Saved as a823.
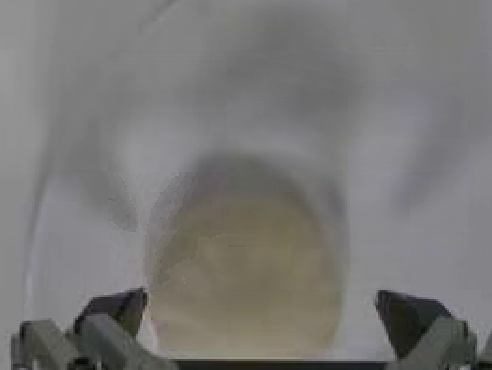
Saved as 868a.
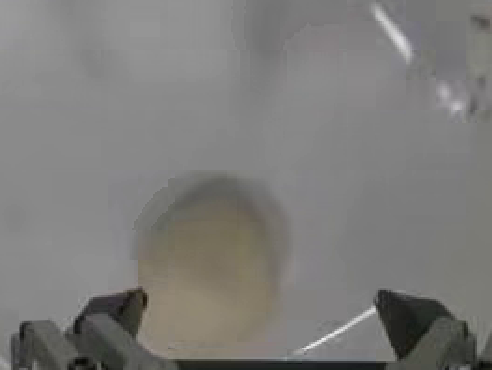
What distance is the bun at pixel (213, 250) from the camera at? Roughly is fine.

Measured from the camera, the bun at pixel (213, 250) is 357 millimetres away.

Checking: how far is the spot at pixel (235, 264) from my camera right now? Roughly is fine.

The spot at pixel (235, 264) has a depth from the camera of 360 millimetres.

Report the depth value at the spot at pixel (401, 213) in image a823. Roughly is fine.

Measured from the camera, the spot at pixel (401, 213) in image a823 is 273 millimetres away.

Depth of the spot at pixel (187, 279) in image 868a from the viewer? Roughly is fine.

By my estimate, the spot at pixel (187, 279) in image 868a is 354 millimetres from the camera.

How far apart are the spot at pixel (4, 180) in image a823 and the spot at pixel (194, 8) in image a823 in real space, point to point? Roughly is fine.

The 3D distance between the spot at pixel (4, 180) in image a823 and the spot at pixel (194, 8) in image a823 comes to 112 millimetres.

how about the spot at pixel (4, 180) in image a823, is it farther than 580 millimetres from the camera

No

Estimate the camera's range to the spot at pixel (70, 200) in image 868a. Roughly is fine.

Looking through the camera, the spot at pixel (70, 200) in image 868a is about 340 millimetres away.

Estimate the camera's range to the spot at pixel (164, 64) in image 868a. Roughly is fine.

Along the camera's viewing axis, the spot at pixel (164, 64) in image 868a is 345 millimetres out.

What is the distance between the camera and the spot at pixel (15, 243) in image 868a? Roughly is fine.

The camera sees the spot at pixel (15, 243) in image 868a at a depth of 335 millimetres.

